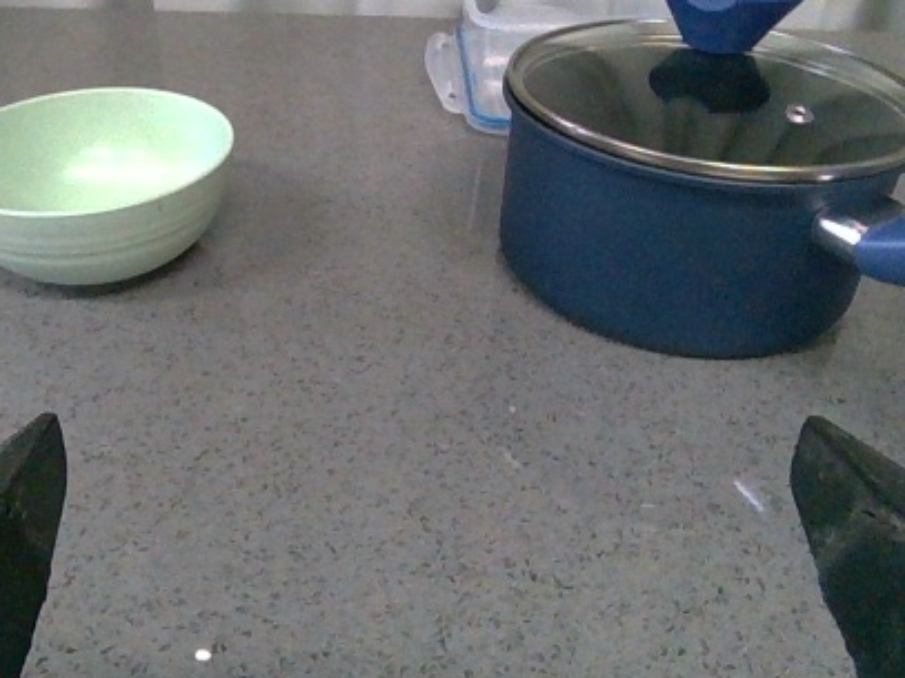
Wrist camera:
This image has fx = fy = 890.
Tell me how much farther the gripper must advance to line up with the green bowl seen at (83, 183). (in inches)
approximately 13.0 inches

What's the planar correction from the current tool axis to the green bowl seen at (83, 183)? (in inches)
left 5.5 inches, down 5.2 inches

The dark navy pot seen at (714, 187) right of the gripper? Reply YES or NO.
YES

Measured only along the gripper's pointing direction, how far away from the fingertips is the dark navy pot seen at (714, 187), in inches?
approximately 8.1 inches

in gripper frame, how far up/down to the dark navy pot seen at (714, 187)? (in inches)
down 2.8 inches

